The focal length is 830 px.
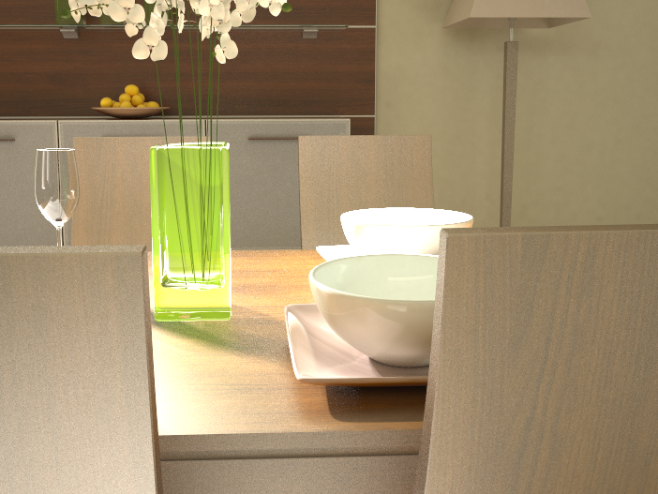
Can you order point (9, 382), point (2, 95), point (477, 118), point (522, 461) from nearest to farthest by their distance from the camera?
1. point (9, 382)
2. point (522, 461)
3. point (2, 95)
4. point (477, 118)

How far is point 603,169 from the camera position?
4.06m

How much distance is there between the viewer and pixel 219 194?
1161 mm

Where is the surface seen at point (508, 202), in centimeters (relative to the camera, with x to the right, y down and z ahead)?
(79, -20, 371)

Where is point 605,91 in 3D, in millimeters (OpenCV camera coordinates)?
(1310, -741, 3999)

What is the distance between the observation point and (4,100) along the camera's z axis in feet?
12.2

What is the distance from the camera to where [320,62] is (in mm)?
3812

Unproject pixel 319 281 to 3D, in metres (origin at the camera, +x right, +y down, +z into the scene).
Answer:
(-0.01, 0.04, 1.01)

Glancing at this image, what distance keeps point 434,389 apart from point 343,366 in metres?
0.39

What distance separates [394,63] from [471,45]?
1.21ft

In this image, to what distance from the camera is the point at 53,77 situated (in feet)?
12.2

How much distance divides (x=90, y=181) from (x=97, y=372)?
5.58 ft

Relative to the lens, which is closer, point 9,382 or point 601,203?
point 9,382

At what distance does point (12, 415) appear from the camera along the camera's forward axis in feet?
1.63

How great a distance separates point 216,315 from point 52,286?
72 centimetres

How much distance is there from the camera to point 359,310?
899 millimetres

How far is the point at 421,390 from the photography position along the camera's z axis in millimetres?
915

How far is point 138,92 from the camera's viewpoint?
3.56 m

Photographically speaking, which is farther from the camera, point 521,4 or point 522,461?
point 521,4

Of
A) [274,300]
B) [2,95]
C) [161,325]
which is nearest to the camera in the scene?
[161,325]

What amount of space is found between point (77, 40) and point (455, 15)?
1.69 m

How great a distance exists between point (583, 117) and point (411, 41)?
2.97 ft

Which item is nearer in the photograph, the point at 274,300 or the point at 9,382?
the point at 9,382
